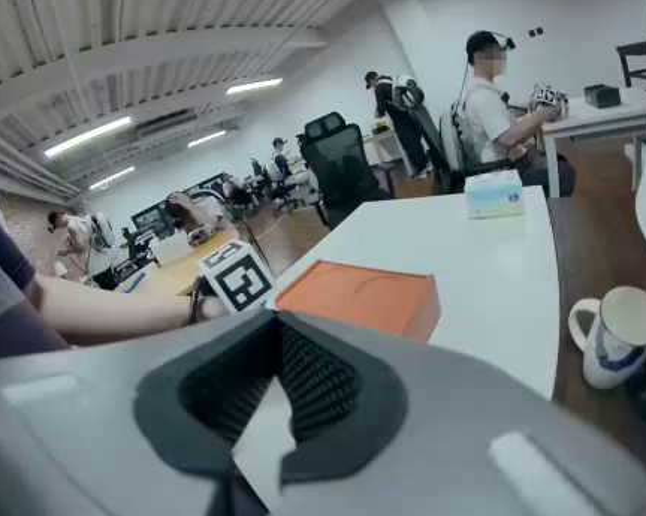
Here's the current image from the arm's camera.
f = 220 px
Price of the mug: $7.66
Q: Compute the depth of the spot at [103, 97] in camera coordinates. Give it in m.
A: 1.68
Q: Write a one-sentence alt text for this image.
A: A wide-angle view from a gripper over a white table in a busy workspace, with several people working in the background.
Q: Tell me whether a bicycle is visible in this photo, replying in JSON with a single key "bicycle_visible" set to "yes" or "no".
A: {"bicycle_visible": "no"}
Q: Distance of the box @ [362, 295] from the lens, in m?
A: 0.38
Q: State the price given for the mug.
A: The mug's price is $7.66.
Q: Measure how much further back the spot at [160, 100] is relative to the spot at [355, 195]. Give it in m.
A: 0.82
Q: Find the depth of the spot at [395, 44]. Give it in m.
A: 2.53
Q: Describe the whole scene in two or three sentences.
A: A gray gripper with dark, textured jaws points across a white table holding an orange box-like object and a pale tissue-style box, while an arm reaches in from the left beside a black-and-white patterned marker. Behind it is a bright room with white walls, ceiling strip lights, office chairs and several people at work. A white mug with a blue design sits on a brown surface at the right.
